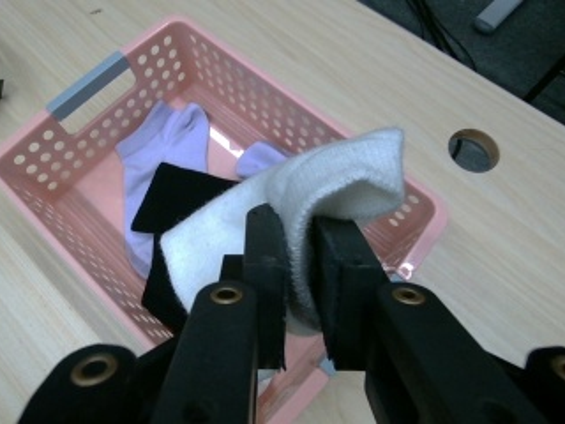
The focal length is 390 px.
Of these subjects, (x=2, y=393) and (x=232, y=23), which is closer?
(x=2, y=393)

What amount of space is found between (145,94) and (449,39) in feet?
3.91

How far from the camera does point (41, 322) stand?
32.0cm

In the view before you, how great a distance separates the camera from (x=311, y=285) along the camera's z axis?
3.82 inches

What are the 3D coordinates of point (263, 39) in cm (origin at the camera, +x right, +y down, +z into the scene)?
(-2.1, -19.5, 43.3)

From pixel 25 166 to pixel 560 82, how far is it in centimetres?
145.5

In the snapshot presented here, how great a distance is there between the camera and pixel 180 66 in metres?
0.38

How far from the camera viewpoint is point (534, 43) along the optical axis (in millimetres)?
1246

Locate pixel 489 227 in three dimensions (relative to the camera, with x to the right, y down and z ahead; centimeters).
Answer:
(18.8, 1.4, 35.8)

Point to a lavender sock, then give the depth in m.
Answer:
[163,143], 0.376 m

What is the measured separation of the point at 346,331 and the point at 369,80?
1.251 ft

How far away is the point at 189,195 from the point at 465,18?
131.1 cm

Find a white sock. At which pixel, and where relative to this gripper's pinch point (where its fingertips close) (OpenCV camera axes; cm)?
(331, 188), offset (0.8, -1.2, -2.2)

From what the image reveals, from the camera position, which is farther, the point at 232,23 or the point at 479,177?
the point at 232,23

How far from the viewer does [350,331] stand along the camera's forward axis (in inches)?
3.14

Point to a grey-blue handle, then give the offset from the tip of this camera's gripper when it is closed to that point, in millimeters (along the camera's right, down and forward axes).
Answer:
(89,85), offset (-164, -112, 198)

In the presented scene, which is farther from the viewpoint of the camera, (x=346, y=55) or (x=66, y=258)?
(x=346, y=55)

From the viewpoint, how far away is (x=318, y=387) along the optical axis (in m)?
0.23

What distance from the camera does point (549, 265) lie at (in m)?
0.35

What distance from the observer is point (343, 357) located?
8.2 centimetres
